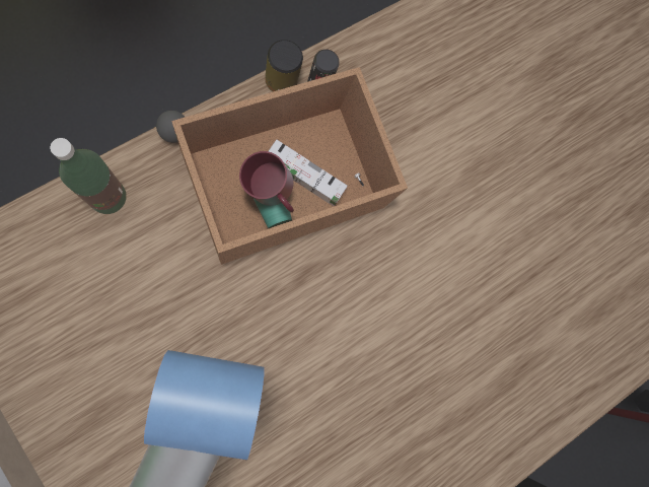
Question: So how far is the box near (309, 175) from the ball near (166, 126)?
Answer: Somewhere around 30.9 cm.

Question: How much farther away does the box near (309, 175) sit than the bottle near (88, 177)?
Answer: The box near (309, 175) is farther by 24.2 cm.

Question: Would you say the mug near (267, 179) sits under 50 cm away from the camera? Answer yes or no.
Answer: no

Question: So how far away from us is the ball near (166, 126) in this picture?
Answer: It's roughly 107.5 cm from the lens.

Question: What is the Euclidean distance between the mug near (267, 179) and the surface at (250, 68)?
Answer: Straight line: 108.1 cm.

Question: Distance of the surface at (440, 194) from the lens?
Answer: About 121.8 cm from the camera.

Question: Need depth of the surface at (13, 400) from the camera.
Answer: About 100.6 cm from the camera.

